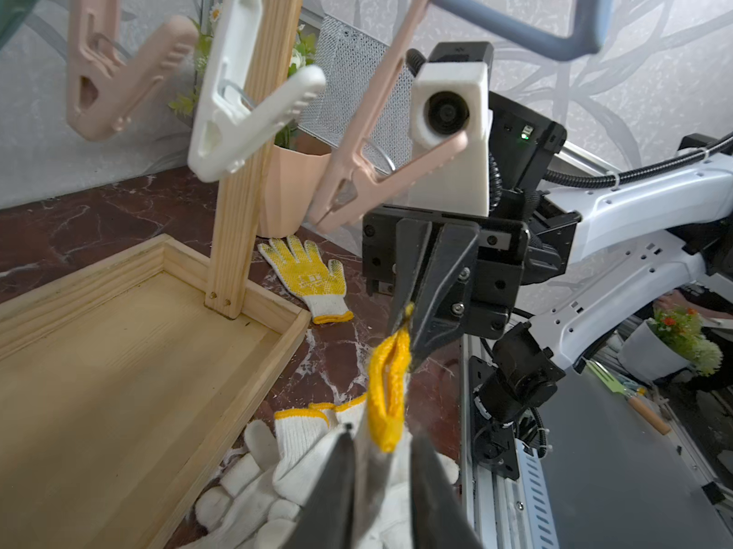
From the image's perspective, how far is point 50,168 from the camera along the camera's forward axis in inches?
20.22

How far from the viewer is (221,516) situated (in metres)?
0.272

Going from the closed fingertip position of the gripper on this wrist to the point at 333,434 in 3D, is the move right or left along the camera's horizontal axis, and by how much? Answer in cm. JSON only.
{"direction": "left", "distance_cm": 3.8}

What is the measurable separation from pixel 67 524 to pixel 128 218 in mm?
419

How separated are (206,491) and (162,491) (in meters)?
0.034

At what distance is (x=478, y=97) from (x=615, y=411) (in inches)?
30.67

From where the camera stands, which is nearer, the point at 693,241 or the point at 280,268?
the point at 693,241

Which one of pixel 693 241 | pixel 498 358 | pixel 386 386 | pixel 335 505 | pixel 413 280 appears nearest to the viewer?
pixel 335 505

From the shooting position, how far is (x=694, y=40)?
47.0cm

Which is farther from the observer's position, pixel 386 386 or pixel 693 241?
pixel 693 241

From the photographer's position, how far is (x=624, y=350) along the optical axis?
807 mm

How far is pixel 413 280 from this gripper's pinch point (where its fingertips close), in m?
0.075

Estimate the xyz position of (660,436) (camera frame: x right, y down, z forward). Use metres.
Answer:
(0.627, 0.323, 0.621)

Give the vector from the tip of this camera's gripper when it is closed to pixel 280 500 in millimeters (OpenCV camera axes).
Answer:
(-80, 136, 180)

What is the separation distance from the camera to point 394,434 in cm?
8.3

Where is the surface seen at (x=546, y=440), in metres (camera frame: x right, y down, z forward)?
(0.296, 0.254, 0.488)

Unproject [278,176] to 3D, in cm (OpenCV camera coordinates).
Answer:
(-14.9, -15.8, 53.6)

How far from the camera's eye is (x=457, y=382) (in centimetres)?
52.6

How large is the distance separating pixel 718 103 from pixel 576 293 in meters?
0.441

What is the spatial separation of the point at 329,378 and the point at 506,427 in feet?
0.919

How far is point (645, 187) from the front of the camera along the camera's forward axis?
28.7 cm

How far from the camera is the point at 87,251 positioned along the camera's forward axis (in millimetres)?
445

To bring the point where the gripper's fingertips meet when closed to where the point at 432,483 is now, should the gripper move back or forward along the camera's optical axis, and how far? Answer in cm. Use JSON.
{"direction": "back", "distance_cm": 2.4}

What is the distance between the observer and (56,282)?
1.102 feet

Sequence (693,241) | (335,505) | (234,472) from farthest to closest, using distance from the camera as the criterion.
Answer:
(693,241)
(234,472)
(335,505)

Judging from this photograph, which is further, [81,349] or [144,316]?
[144,316]

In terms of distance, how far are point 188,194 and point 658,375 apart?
1.198 m
